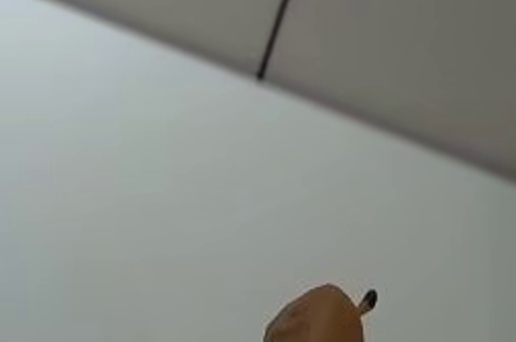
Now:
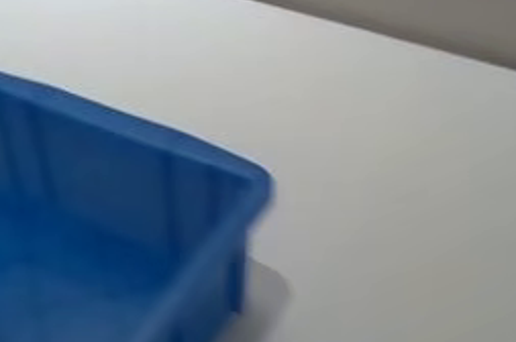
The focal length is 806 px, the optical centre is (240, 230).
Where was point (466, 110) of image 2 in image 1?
[166, 94]
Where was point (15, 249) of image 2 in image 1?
out of view
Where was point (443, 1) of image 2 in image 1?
out of view
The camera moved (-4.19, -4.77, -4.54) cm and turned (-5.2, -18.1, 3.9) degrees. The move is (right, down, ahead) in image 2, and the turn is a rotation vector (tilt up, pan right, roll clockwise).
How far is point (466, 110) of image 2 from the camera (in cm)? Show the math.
Same point in image 1: (166, 94)
Lens distortion: small
With the camera's turn undone = (166, 94) rotated by (5.2, 18.1, -3.9) degrees = (413, 10)
Disparity in y = 10 - 110 = -100 px
Pixels from centre = 10 - 230 = -220 px
Depth = (focal length · move down - pixels from centre · move ahead) / disparity = (806 · (-4.77) - (-220) · (-4.54)) / (-100) = (-3844.62 - 998.8) / (-100) = -4843.42 / (-100) = 48.4 cm
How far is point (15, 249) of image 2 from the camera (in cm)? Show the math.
Same point in image 1: out of view, so can't triangulate
Depth ≈ 39.9 cm
